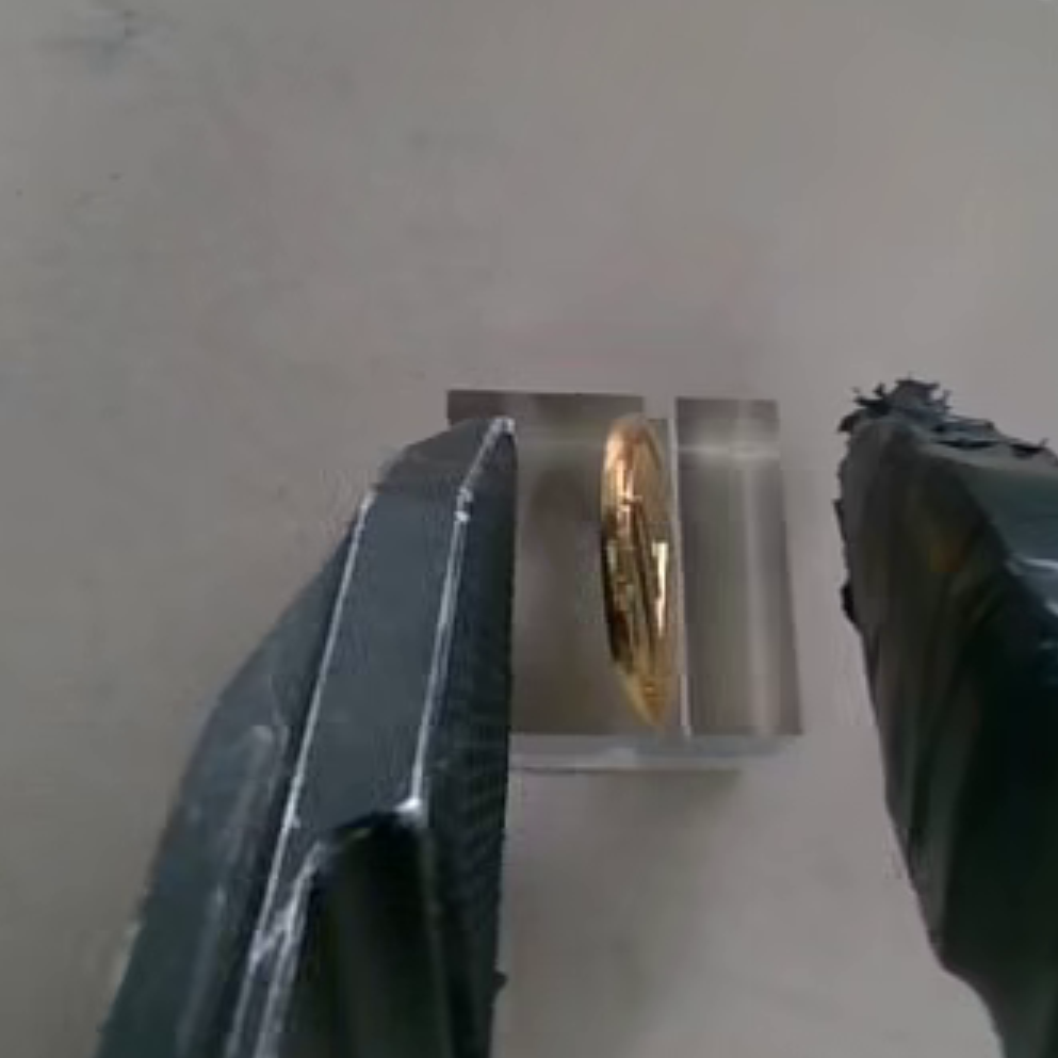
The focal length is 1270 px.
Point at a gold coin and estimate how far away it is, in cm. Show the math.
Location: (644, 624)
Endpoints: (633, 416), (643, 717)
Span in pixels = √((643 − 633)² + (717 − 416)²) = 301 px
Actual span ≈ 3.0 cm
Distance from the camera = focal length × actual span ÷ span in pixels = 1270 × 3.0 ÷ 301 = 12.7 cm
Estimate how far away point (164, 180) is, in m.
0.142
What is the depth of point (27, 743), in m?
0.112
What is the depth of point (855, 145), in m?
0.159
